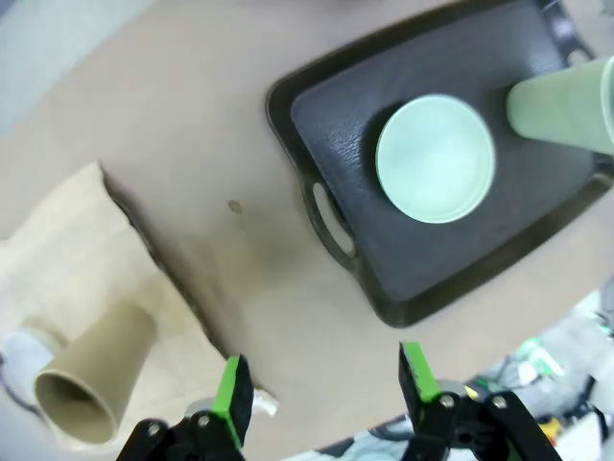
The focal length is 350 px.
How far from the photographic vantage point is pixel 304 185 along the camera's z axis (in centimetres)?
33.8

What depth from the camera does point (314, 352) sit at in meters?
0.412

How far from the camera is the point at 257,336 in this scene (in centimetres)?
39.3

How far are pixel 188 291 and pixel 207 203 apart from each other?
0.330ft

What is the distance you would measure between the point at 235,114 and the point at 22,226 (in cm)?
27.0

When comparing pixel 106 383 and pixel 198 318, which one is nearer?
pixel 106 383

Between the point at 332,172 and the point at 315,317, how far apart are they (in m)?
0.169

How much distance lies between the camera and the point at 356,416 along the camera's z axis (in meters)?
0.458

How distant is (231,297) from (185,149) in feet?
0.542

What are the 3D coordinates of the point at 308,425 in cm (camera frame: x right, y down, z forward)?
(0.9, 26.9, 45.0)

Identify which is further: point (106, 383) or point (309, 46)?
point (309, 46)

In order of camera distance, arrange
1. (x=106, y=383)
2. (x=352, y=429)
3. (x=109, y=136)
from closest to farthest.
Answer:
(x=106, y=383) < (x=109, y=136) < (x=352, y=429)

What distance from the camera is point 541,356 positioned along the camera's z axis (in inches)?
20.43

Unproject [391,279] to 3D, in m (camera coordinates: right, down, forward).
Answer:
(0.097, 0.045, 0.368)

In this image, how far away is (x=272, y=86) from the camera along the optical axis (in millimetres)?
312

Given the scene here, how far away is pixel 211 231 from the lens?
350 mm

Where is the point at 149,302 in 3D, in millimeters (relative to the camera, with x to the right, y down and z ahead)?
(-163, 68, 343)

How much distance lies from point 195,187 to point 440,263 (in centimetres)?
27.2

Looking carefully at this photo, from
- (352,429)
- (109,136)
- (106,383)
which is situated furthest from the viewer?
(352,429)

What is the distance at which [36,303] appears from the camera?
0.319m

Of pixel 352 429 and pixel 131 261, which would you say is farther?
pixel 352 429

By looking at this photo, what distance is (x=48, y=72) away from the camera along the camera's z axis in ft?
0.880

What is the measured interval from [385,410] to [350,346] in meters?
0.145
